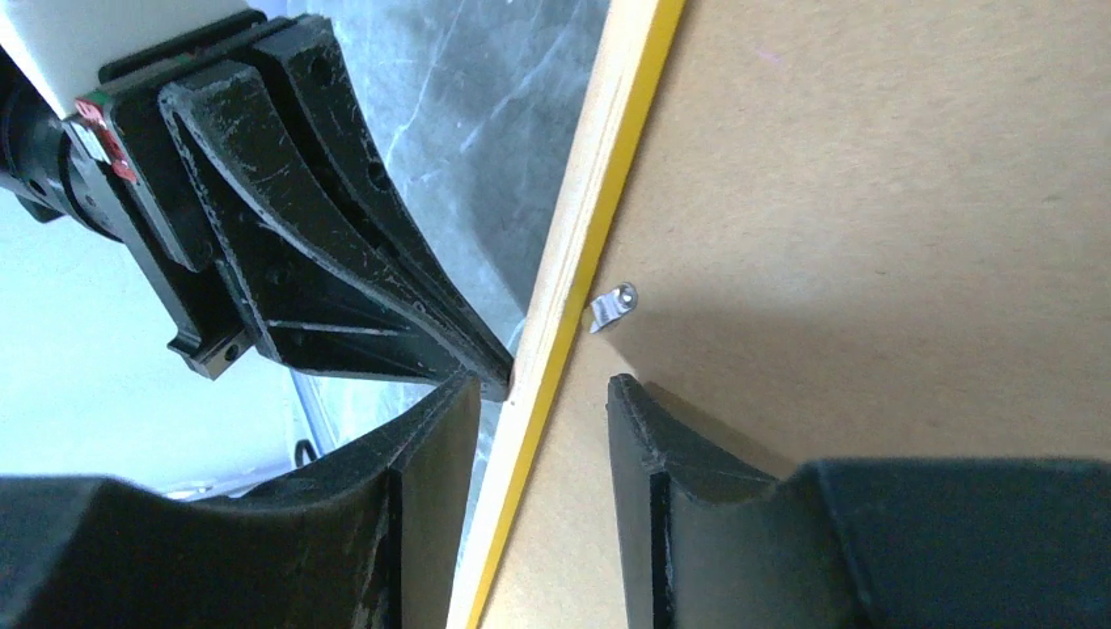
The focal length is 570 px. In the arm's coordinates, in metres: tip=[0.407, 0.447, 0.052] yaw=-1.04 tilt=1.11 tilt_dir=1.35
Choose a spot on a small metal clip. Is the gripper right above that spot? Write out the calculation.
Small metal clip: at (615, 304)
Where the gripper would land: (617, 367)
Error right in the image ~ 0.002 m
Error up in the image ~ 0.019 m
Image right, in the arm's axes = (cos(yaw), sin(yaw)) = (cos(-1.04), sin(-1.04)) = (0.506, -0.862)
Image up, in the arm's axes = (-sin(yaw), cos(yaw)) = (0.862, 0.506)
Move = error right * image right + error up * image up = 0.002 * (0.506, -0.862) + 0.019 * (0.862, 0.506) = (0.017, 0.008) m
Target = tip + move = (0.407, 0.447) + (0.017, 0.008) = (0.424, 0.455) m
Distance to move = sqrt(0.017**2 + 0.008**2) = 0.019 m
Lined up (within 0.02 m)? 0.019 < 0.02, so yes
